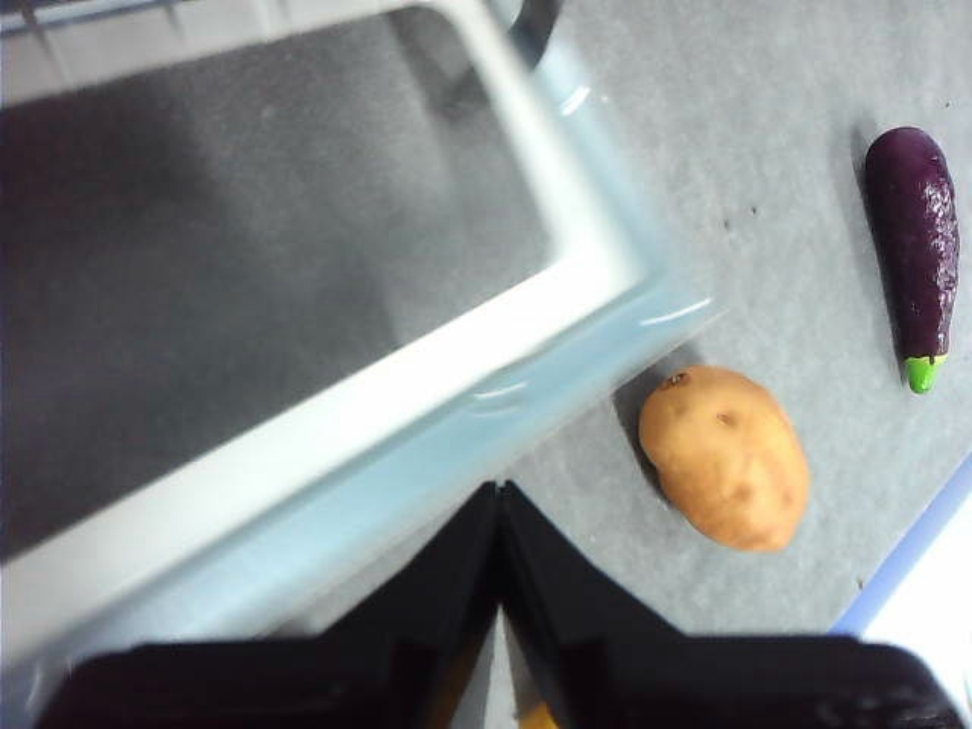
Prompt: Tapping the green cap at <922, 368> on its left edge sends it which way, toward the centre or away from the centre of the image?
Response: away from the centre

Prompt: From the camera's view, the space between the potato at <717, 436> and the green cap at <922, 368> lies on which side of the green cap at <922, 368>, right or left?
Response: left

Prompt: If every pixel's y is replaced by the image height minus y, which side of the long dark purple eggplant does the potato land on, left or right?
Response: left

Prompt: Which vertical edge of the picture, right or left, is nearest to the long dark purple eggplant?
Response: right

